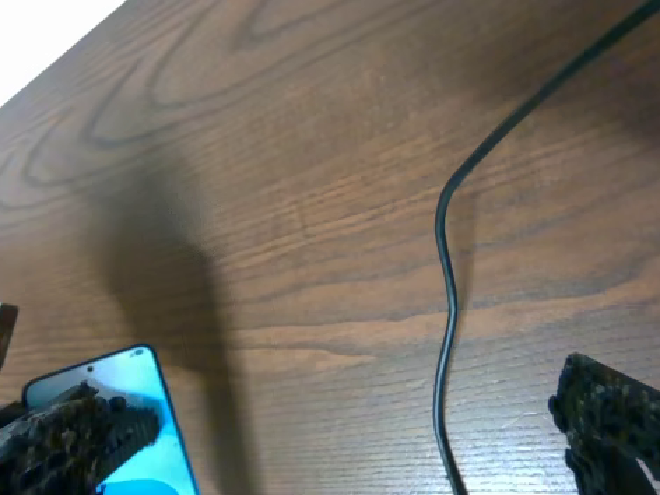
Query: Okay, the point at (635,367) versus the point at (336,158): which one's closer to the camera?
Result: The point at (635,367)
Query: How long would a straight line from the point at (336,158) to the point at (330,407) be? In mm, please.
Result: ~160 mm
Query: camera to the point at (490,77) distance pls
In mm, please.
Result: ~254 mm
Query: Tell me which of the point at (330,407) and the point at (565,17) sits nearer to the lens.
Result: The point at (565,17)
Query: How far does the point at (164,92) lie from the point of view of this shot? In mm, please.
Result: ~380 mm
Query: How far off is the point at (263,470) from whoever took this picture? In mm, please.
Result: ~311 mm
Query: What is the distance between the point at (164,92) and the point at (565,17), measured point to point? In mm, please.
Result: ~300 mm
